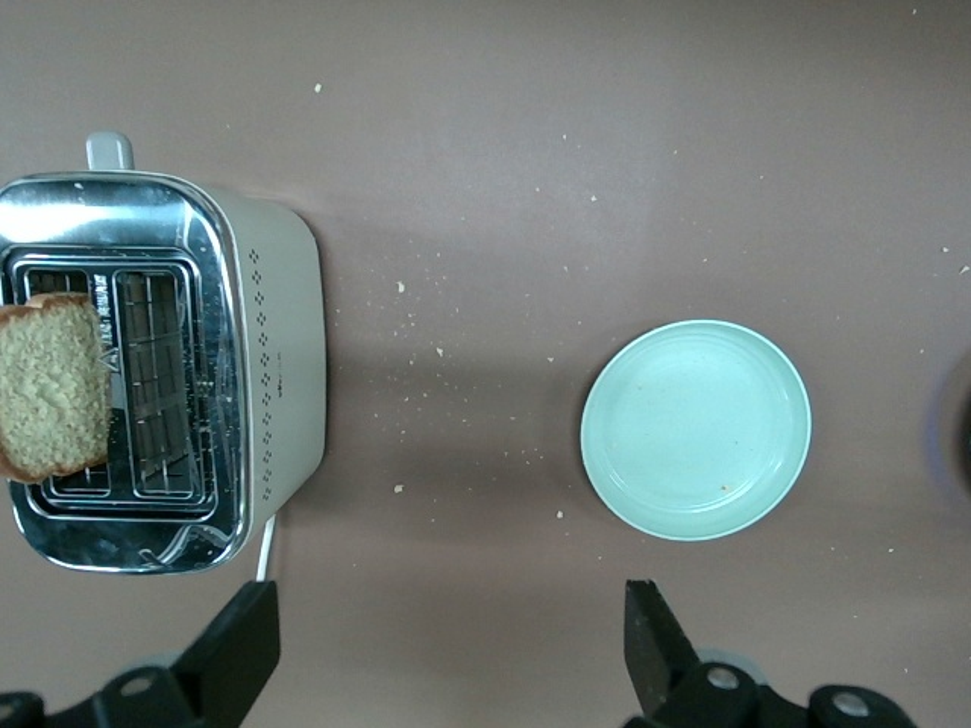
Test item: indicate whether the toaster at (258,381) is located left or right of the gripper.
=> left
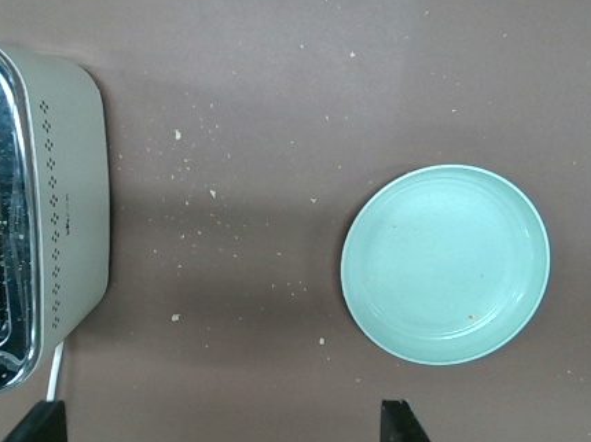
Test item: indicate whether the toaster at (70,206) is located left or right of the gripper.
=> left
